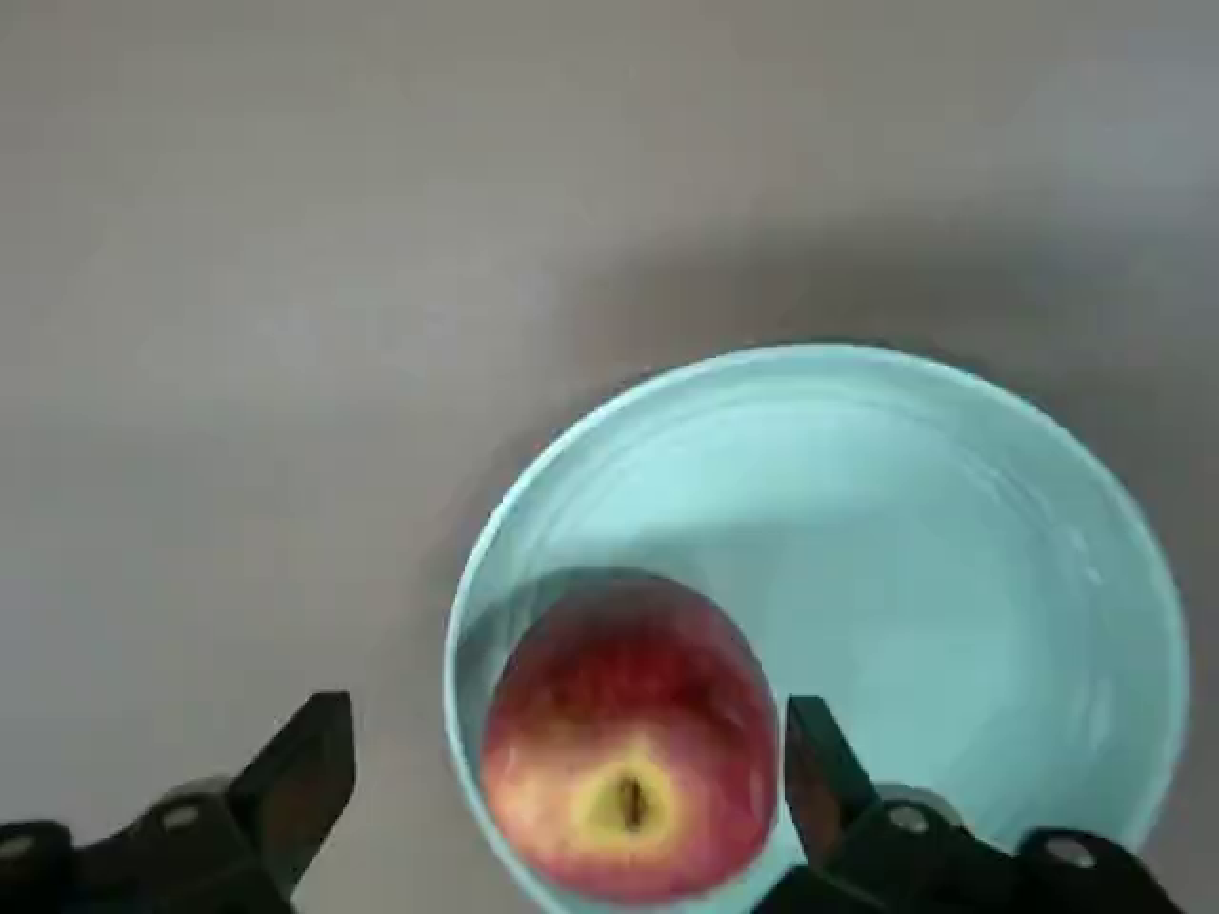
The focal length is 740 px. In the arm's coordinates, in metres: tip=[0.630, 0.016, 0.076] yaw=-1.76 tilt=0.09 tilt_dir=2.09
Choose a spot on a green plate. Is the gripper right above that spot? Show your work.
Green plate: pixel (913, 553)
Where the gripper would land: (577, 692)
Offset right in the picture ≈ 0.091 m
Offset up in the picture ≈ 0.013 m
Picture right, in the arm's axes = (cos(yaw), sin(yaw)) = (cos(-1.76), sin(-1.76)) = (-0.188, -0.982)
Picture up, in the arm's axes = (-sin(yaw), cos(yaw)) = (0.982, -0.188)
Move = offset right × picture right + offset up × picture up = 0.091 × (-0.188, -0.982) + 0.013 × (0.982, -0.188) = (-0.004, -0.092) m
Target = tip + move = (0.630, 0.016) + (-0.004, -0.092) = (0.626, -0.076) m
Length of the move = √((-0.004)² + (-0.092)²) = 0.092 m
Lined up (within 0.02 m)? 0.092 ≥ 0.02, so no
